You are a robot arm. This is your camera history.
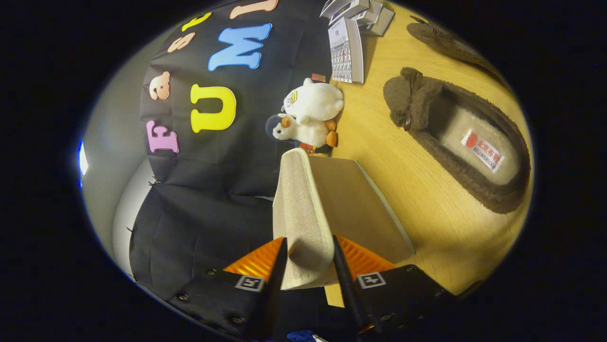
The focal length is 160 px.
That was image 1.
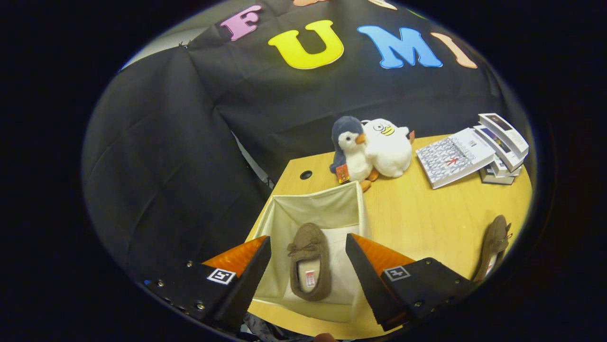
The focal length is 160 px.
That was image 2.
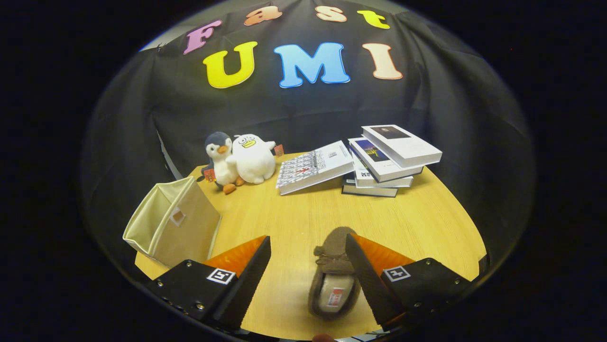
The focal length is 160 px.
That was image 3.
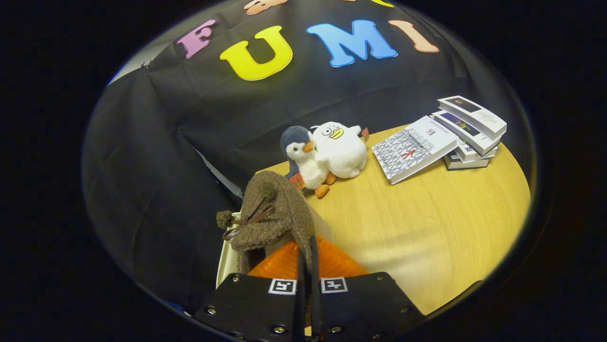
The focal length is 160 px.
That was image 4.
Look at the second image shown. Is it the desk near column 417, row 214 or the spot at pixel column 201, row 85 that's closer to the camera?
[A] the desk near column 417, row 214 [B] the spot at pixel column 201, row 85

[A]

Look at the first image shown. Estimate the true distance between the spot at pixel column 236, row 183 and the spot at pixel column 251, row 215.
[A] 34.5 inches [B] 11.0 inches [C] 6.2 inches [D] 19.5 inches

[B]

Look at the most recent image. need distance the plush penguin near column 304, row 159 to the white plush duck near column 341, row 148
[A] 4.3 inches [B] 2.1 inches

[A]

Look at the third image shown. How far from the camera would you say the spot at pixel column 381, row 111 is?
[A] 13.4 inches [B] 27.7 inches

[B]

